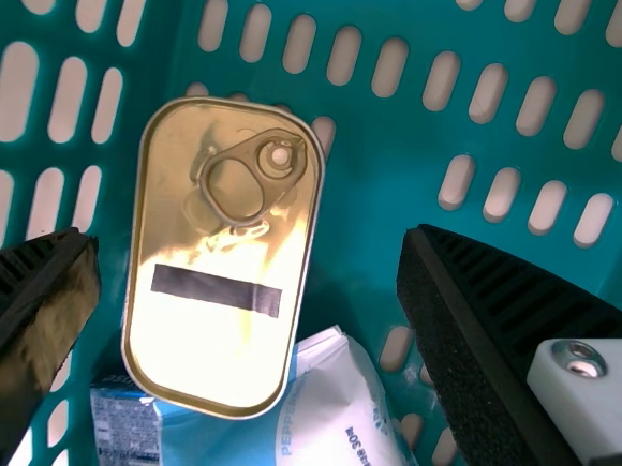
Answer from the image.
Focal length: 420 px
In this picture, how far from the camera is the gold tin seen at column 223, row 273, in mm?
134 mm
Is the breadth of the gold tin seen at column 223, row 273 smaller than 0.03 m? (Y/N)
N
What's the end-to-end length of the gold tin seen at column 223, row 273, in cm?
10.2 cm
